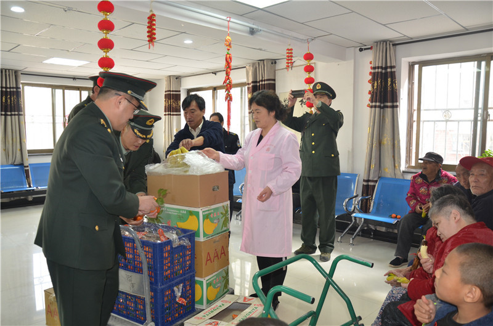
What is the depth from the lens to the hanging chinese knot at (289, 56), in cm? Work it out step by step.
Edge pixels: (289, 45), (289, 70)
Physical span parallel to the image plane ≈ 30.3 cm
Span in the image = 70 - 45 = 25 px
Focal length ≈ 360 px
Depth = focal length × physical span / span in the image = 360 × 30.3 / 25 = 436.3 cm
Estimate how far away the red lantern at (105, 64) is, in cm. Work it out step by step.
Edge pixels: (97, 63), (114, 63)
Physical span parallel to the image plane ≈ 14.3 cm
Span in the image = 114 - 97 = 17 px
Depth = focal length × physical span / span in the image = 360 × 14.3 / 17 = 302.8 cm
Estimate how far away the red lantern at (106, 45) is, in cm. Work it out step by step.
Edge pixels: (97, 44), (114, 44)
Physical span parallel to the image plane ≈ 14.2 cm
Span in the image = 114 - 97 = 17 px
Depth = focal length × physical span / span in the image = 360 × 14.2 / 17 = 300.7 cm
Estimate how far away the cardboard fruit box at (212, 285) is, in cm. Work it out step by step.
Edge pixels: (228, 266), (196, 307)
Physical span parallel to the image plane ≈ 36.2 cm
Span in the image = √((228 - 196)² + (307 - 266)²) = 52 px
Depth = focal length × physical span / span in the image = 360 × 36.2 / 52 = 250.6 cm
